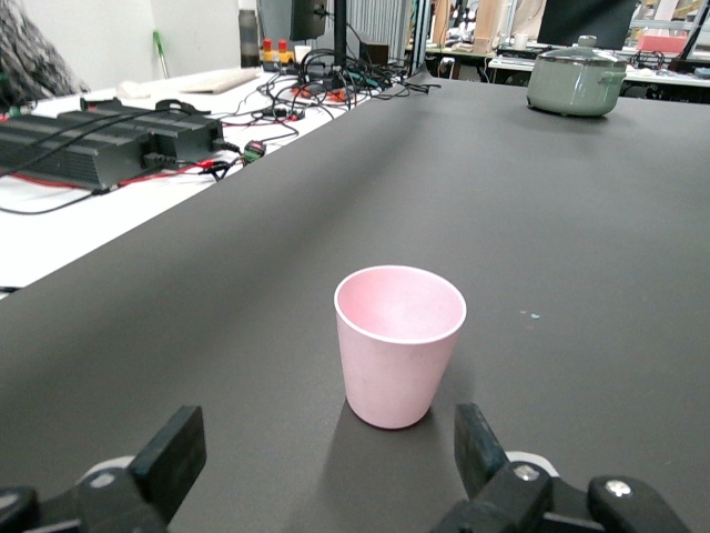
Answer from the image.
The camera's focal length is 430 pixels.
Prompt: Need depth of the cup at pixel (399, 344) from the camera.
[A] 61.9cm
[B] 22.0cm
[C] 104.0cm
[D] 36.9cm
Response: [B]

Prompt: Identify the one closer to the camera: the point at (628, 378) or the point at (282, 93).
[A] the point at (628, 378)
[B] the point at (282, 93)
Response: [A]

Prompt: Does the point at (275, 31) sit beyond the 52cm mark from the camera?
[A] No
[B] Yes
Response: [B]

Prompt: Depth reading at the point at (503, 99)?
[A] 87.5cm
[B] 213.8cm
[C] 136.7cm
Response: [C]

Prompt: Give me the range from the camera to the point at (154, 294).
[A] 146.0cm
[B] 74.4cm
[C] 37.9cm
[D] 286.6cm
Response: [C]

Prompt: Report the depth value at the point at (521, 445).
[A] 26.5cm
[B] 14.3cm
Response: [A]

